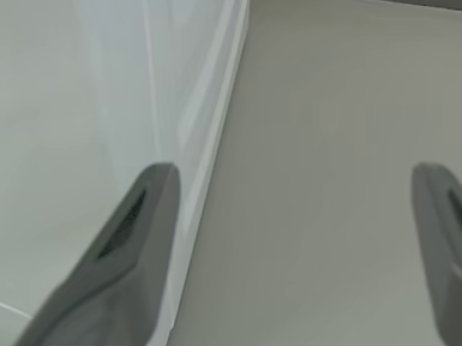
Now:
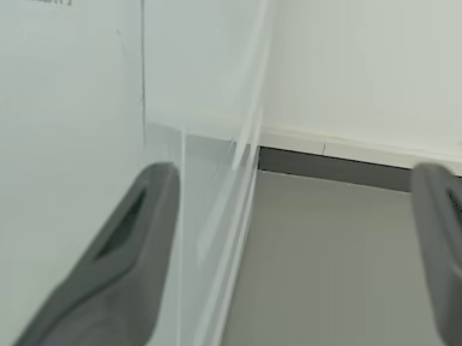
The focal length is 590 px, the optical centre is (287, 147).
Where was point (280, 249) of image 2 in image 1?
[278, 64]
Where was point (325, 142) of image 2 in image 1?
out of view
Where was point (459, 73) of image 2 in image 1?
out of view
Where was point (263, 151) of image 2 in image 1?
out of view
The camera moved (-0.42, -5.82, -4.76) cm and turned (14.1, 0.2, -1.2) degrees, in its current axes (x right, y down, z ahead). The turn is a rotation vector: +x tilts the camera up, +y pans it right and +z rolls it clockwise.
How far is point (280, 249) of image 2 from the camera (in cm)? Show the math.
Same point in image 1: (278, 64)
Lens distortion: small
Without the rotation = (278, 64) rotated by (-14.1, -0.2, 1.2) degrees = (276, 210)
Parallax in y = 210 - 249 = -39 px
Pixels from centre = 210 - 147 = 63 px
Depth = (focal length * move down - pixels from centre * move ahead) / parallax = (590 * (-5.82) - 63 * (-4.76)) / (-39) = (-3433.8 - (-299.88)) / (-39) = -3133.92 / (-39) = 80.4 cm
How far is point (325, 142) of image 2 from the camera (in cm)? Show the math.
Same point in image 1: out of view, so can't triangulate
Depth by eye ~ 91.5 cm
